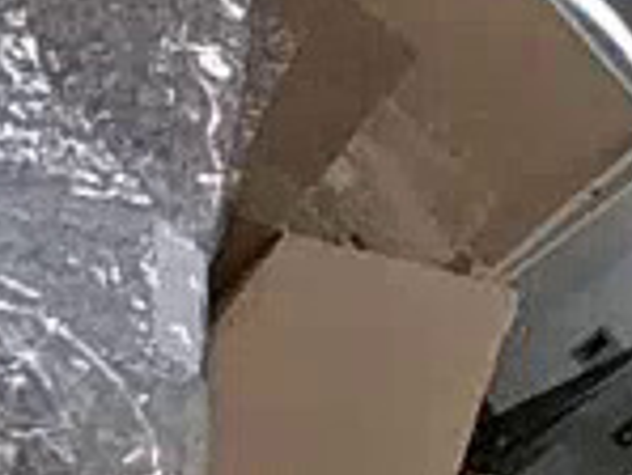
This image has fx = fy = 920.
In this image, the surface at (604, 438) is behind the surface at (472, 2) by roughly 1.18 m.
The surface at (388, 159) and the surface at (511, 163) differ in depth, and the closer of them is the surface at (388, 159).
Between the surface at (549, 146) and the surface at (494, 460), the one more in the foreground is the surface at (549, 146).
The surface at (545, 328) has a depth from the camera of 5.47 m.
